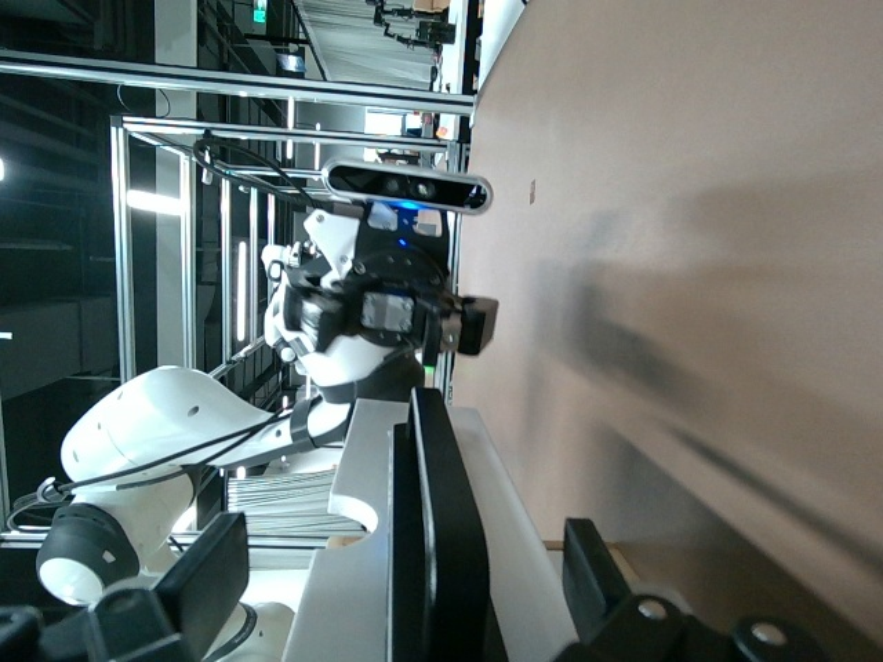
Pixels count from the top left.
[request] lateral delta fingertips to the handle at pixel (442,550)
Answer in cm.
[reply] 1.0 centimetres right
